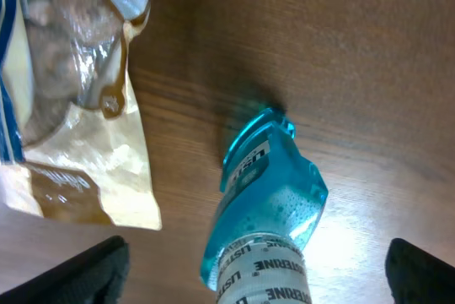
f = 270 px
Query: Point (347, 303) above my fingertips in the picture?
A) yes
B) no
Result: B
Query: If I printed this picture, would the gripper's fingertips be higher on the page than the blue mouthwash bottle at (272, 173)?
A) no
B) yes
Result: A
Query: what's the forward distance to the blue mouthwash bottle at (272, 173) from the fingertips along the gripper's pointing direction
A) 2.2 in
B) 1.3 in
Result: B
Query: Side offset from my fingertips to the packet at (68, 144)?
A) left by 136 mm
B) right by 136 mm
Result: A
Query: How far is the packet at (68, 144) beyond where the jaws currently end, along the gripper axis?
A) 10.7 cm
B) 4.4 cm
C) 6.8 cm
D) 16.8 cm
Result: A
